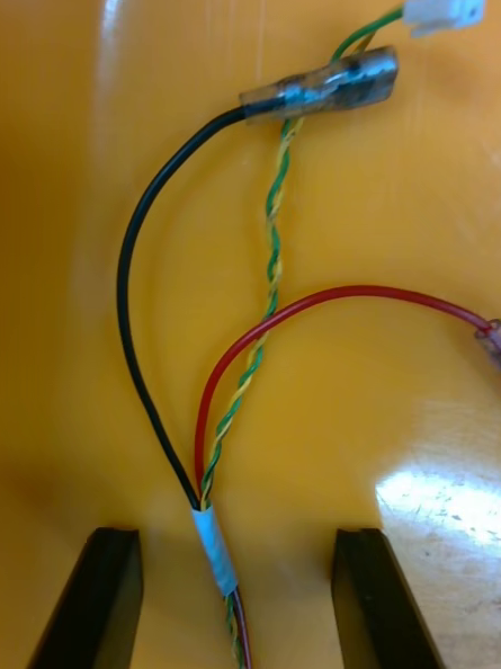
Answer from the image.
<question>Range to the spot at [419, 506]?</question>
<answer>Somewhere near 9.6 centimeters.</answer>
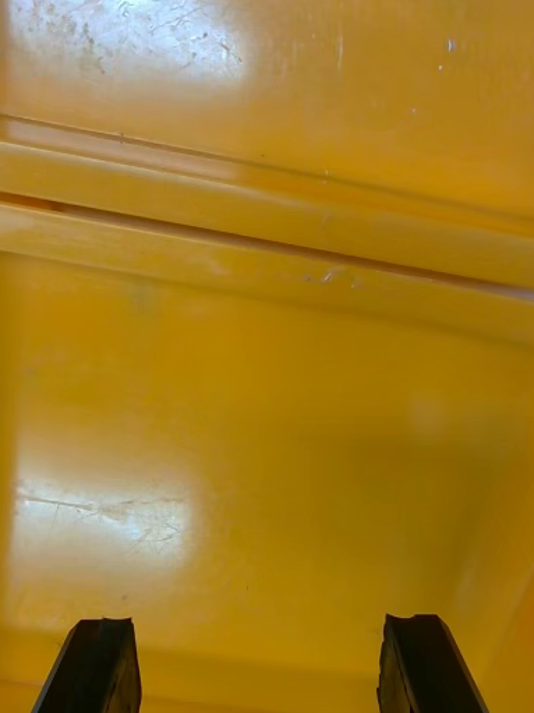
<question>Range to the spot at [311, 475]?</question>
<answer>Somewhere near 27.0 centimeters.</answer>
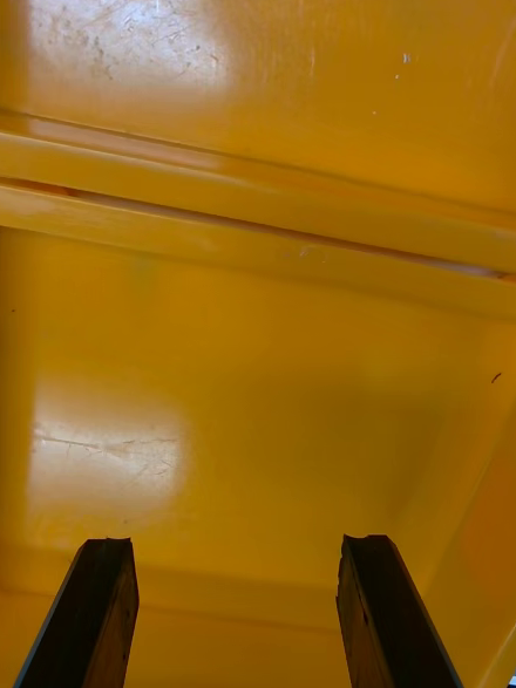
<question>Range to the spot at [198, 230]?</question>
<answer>Somewhere near 16.5 centimeters.</answer>
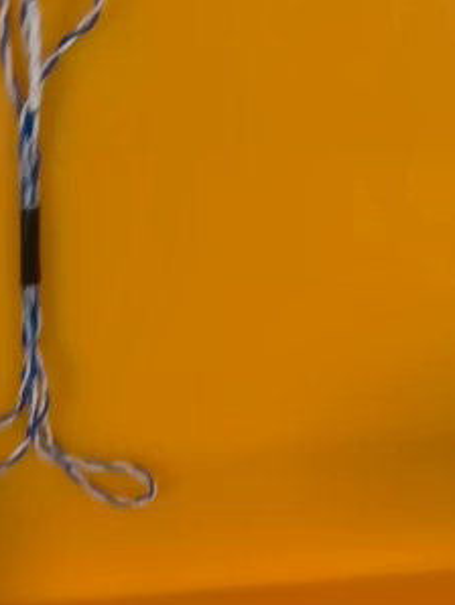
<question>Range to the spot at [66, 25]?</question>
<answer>Somewhere near 18.2 centimeters.</answer>
